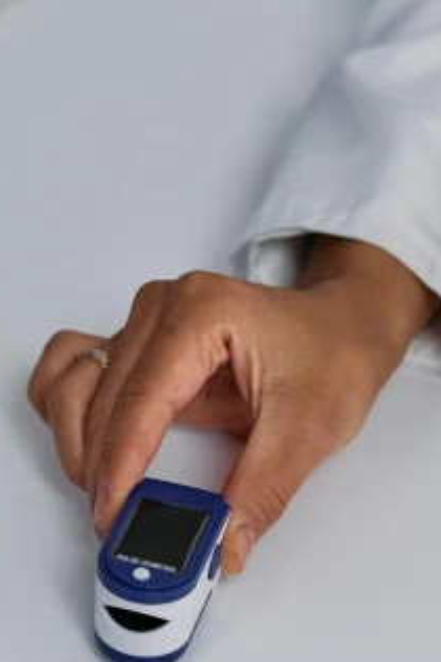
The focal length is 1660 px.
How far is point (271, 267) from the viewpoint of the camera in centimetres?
81

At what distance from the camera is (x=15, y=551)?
2.15 ft

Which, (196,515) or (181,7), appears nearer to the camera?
(196,515)

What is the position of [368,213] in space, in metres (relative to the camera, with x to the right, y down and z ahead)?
(0.07, -0.06, 0.80)

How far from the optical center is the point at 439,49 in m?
0.88

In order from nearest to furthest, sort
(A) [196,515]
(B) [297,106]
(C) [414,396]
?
(A) [196,515] → (C) [414,396] → (B) [297,106]

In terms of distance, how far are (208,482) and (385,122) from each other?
0.23 m

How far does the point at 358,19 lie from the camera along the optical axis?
39.4 inches

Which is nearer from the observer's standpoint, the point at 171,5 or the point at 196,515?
the point at 196,515

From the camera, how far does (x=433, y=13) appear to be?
907mm

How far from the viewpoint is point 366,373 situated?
2.40 feet

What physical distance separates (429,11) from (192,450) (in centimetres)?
32

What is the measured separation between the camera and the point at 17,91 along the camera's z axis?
0.91 m

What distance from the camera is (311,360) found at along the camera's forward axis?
0.72 metres

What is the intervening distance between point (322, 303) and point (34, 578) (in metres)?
0.19

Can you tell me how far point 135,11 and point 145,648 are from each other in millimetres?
491

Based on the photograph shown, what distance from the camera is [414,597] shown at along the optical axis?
0.65 metres

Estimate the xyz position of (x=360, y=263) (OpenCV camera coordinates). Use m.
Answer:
(0.07, -0.03, 0.79)

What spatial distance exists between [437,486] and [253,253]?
6.5 inches

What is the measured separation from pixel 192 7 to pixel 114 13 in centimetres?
5

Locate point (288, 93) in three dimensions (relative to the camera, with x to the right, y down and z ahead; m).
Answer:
(0.04, -0.13, 0.93)

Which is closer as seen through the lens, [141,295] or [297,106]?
[141,295]

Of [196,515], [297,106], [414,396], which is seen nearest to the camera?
[196,515]
